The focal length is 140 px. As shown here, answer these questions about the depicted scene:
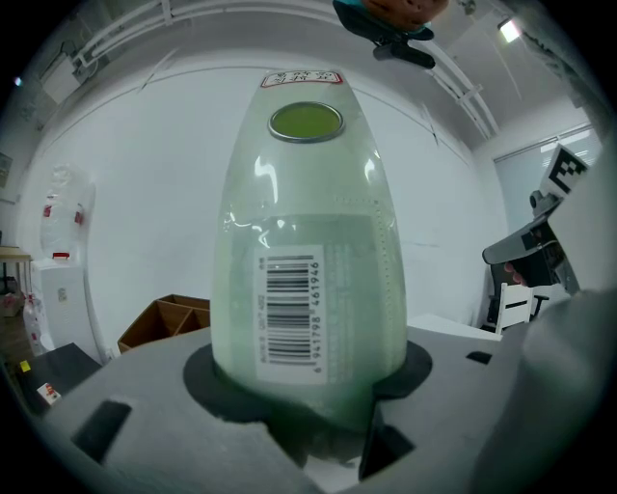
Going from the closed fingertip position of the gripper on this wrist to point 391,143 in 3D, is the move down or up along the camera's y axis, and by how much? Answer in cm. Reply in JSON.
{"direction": "up", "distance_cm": 70.5}

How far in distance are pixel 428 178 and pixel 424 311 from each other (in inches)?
34.85

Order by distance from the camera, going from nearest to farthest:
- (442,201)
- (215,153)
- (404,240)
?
(215,153)
(404,240)
(442,201)

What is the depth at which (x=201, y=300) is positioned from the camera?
27.1 centimetres

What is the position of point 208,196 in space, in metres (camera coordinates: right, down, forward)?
(-0.390, -0.194, 0.481)

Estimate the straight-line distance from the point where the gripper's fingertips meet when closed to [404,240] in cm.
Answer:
76.6

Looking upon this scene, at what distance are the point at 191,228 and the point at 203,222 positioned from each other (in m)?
0.056

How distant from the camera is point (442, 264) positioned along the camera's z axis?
0.777 m

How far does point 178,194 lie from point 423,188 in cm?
131.9

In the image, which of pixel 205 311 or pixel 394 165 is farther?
pixel 394 165

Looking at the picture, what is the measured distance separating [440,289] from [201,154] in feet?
5.007

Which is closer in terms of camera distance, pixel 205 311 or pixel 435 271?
pixel 205 311

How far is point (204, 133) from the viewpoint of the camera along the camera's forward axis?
18.84 inches

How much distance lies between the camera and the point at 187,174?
459 mm

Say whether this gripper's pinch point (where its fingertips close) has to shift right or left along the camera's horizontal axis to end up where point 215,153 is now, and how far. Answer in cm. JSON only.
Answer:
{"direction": "left", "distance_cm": 40.5}

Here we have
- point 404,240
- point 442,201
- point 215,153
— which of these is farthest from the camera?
point 442,201

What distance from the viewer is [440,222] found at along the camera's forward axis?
2.598 ft

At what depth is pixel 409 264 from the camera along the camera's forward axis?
0.691m

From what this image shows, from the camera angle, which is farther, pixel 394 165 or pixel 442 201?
pixel 442 201

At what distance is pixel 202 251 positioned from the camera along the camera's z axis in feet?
1.535

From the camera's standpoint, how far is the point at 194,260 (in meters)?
0.457

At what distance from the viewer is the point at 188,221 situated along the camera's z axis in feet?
1.501

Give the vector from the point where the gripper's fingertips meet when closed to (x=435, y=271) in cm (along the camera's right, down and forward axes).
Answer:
(79.2, 10.8, 64.0)

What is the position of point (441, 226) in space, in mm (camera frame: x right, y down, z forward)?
(902, -138, 793)

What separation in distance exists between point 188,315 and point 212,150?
639 millimetres

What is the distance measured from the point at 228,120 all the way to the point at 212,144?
0.525 ft

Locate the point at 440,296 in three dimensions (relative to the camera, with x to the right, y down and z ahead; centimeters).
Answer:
(88.5, 34.2, 76.1)
